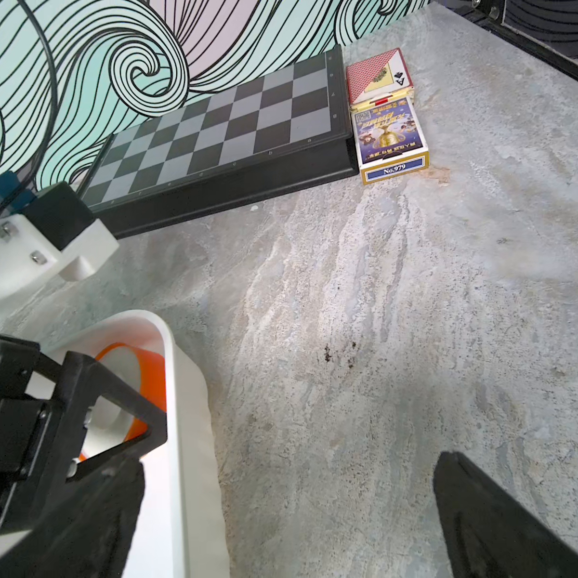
1. Move the end effector until it points at the chessboard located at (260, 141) — how far in each direction, sideways and vertical? Use a full sentence.
The horizontal and vertical correction to target the chessboard is 2.6 cm left and 6.2 cm up.
2. How far does the hand have to reach forward to get level with the chessboard? Use a full sentence.
The axial distance from the jaws to the chessboard is 30.3 cm.
